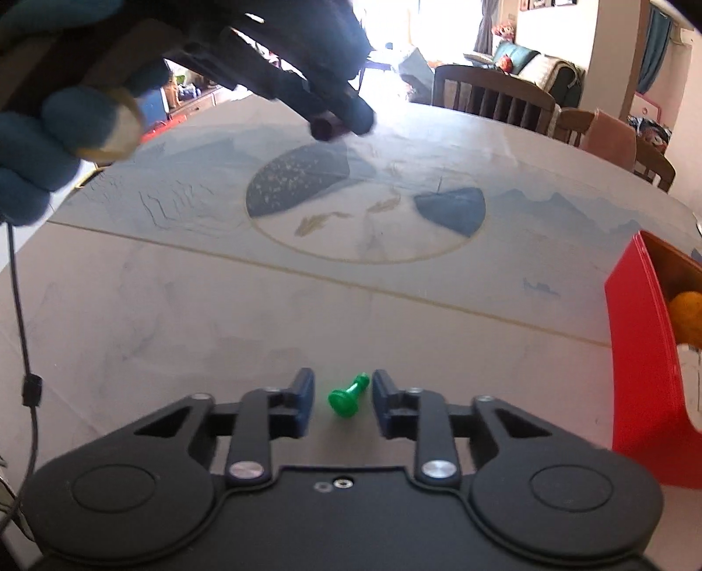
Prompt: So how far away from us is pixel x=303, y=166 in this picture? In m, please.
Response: 0.336 m.

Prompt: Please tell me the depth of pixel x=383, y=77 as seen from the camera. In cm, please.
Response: 262.8 cm.

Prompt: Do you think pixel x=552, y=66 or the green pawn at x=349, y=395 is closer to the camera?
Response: The green pawn at x=349, y=395.

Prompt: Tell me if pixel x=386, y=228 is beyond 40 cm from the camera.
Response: No.

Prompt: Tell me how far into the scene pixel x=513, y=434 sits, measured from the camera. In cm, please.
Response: 7.4 cm.

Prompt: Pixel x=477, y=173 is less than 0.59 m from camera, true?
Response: Yes.

